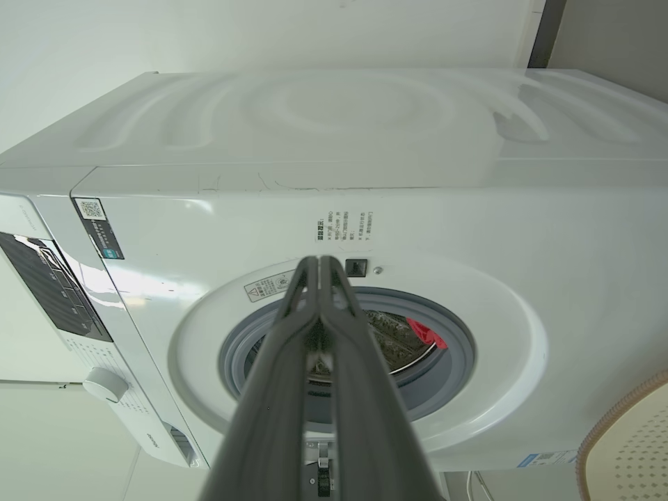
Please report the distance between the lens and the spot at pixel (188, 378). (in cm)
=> 46.0 cm
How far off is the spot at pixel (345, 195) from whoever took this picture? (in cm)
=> 27.5 cm
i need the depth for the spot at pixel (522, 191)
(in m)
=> 0.283 m
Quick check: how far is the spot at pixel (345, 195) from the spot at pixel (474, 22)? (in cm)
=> 67.1 cm
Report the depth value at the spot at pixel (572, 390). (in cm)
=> 48.4 cm
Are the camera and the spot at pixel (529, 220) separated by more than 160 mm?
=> yes
